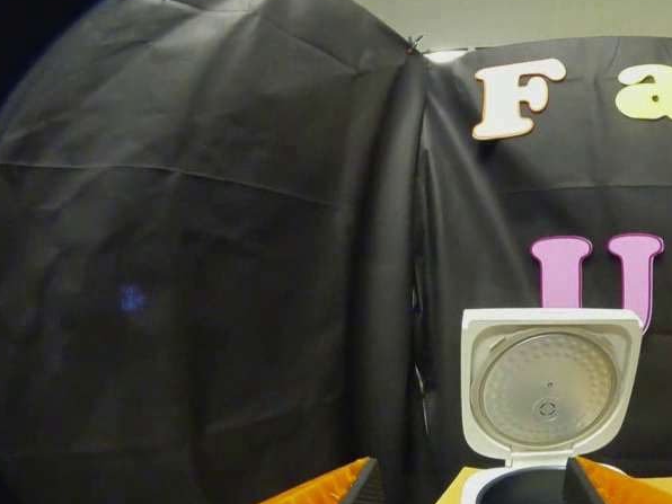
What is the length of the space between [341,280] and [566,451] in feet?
1.674

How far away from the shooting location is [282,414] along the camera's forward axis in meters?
0.527

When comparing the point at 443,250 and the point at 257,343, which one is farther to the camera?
the point at 443,250

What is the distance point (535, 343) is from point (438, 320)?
47.1 cm

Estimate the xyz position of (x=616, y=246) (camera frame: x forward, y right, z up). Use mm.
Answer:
(574, 560, 34)

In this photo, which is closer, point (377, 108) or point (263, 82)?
point (263, 82)

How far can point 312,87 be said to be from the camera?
0.660 metres

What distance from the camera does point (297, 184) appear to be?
24.46 inches

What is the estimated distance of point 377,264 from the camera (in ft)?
2.554

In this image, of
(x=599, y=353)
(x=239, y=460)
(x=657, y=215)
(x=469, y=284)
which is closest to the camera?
(x=599, y=353)

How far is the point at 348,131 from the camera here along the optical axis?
74.4cm

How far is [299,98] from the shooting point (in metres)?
0.630

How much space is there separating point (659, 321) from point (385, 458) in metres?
0.698

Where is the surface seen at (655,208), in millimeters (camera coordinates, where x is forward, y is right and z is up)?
(520, 628, 137)

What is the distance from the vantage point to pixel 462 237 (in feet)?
2.773

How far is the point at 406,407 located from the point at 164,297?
60.7 cm

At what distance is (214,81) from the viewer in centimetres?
48.9

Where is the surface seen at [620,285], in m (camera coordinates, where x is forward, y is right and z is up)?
(0.558, 0.567, -0.062)

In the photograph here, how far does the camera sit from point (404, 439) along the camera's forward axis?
0.731 metres

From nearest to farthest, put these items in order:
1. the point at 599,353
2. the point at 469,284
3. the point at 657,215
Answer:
the point at 599,353 < the point at 657,215 < the point at 469,284

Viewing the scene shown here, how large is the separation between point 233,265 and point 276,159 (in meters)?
0.208

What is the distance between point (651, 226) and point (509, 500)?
65.6 cm

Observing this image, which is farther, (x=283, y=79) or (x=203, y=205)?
(x=283, y=79)
